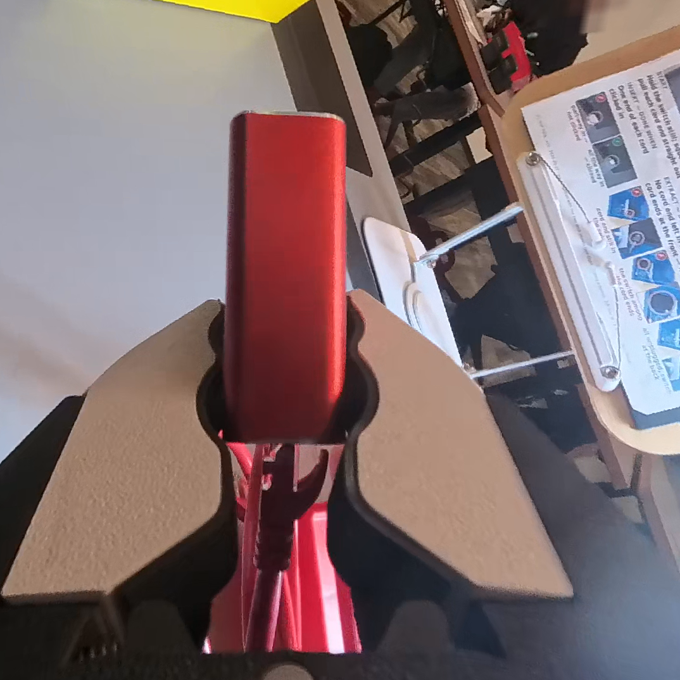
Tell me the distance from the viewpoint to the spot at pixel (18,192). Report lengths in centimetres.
21.6 centimeters
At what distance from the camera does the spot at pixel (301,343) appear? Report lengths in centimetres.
9.5 centimeters
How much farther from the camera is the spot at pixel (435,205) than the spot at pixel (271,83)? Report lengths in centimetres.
164.9 centimeters
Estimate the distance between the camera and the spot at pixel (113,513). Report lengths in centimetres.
6.9 centimeters
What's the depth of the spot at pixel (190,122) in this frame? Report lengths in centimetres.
33.8 centimeters
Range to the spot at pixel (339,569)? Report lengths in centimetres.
7.8 centimeters
